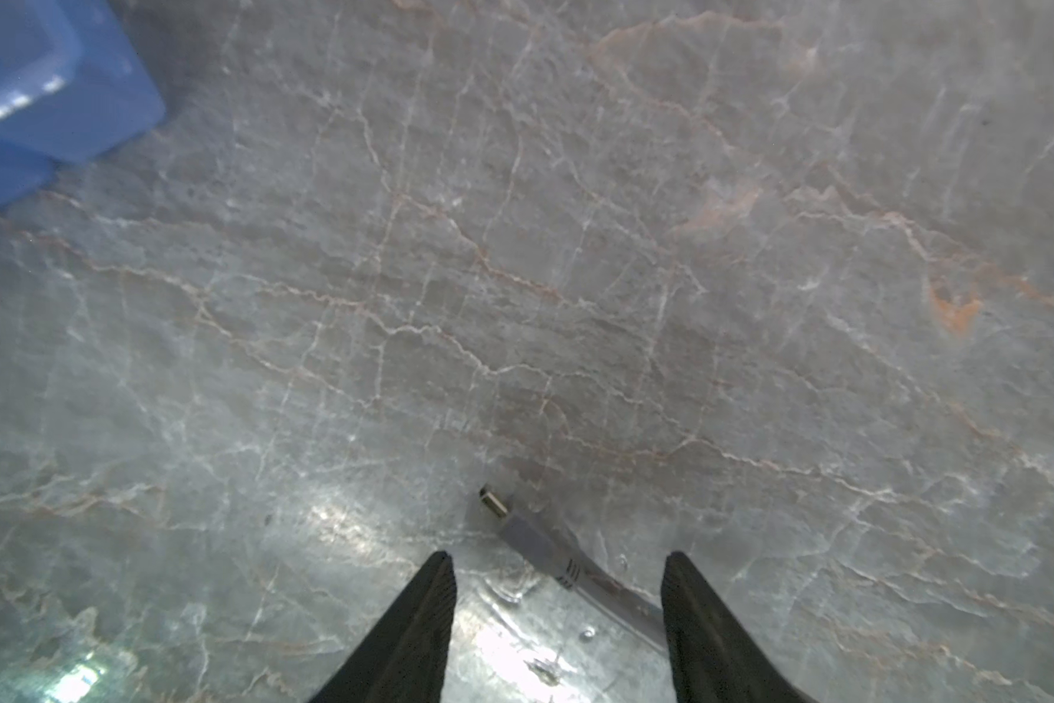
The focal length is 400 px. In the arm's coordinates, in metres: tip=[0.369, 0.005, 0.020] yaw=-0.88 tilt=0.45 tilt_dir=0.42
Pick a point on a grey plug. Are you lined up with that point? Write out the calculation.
Grey plug: pixel (530, 542)
Where the gripper would land: (547, 546)
Error right in the picture ≈ -0.005 m
Error up in the picture ≈ 0.002 m
Picture right, in the arm's axes = (cos(yaw), sin(yaw)) = (cos(-0.88), sin(-0.88)) = (0.637, -0.771)
Picture up, in the arm's axes = (-sin(yaw), cos(yaw)) = (0.771, 0.637)
Move = error right * picture right + error up * picture up = -0.005 * (0.637, -0.771) + 0.002 * (0.771, 0.637) = (-0.002, 0.005) m
Target = tip + move = (0.369, 0.005) + (-0.002, 0.005) = (0.367, 0.010) m
Distance to move = sqrt((-0.002)^2 + 0.005^2) = 0.005 m
Lined up (within 0.02 m)? 0.005 < 0.02, so yes
